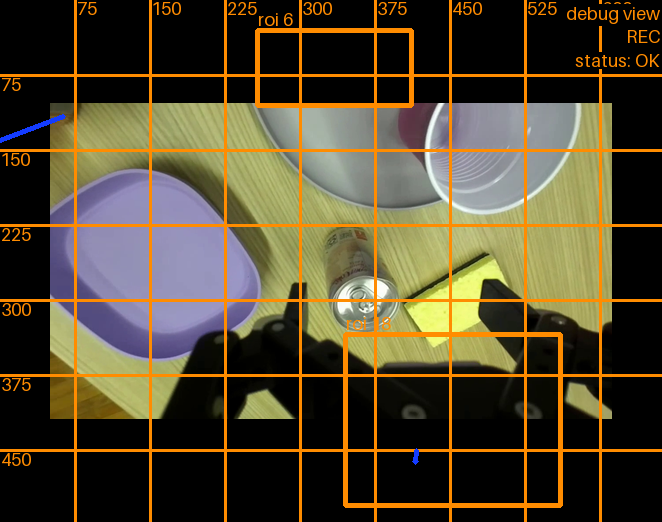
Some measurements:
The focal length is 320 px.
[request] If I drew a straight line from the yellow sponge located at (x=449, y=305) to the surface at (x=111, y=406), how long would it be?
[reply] About 161.7 centimetres
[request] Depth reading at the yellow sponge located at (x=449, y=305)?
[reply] About 36.5 centimetres
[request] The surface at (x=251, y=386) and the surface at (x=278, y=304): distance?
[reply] About 25.3 centimetres
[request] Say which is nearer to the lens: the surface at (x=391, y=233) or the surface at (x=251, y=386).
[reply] The surface at (x=251, y=386)
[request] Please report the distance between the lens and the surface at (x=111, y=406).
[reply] About 140.2 centimetres
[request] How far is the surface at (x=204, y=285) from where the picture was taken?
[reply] About 34.3 centimetres
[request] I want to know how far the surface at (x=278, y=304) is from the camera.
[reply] About 36.6 centimetres
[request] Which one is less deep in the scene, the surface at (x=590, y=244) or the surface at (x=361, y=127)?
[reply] The surface at (x=361, y=127)
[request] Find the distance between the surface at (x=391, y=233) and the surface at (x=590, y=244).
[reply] About 23.2 centimetres
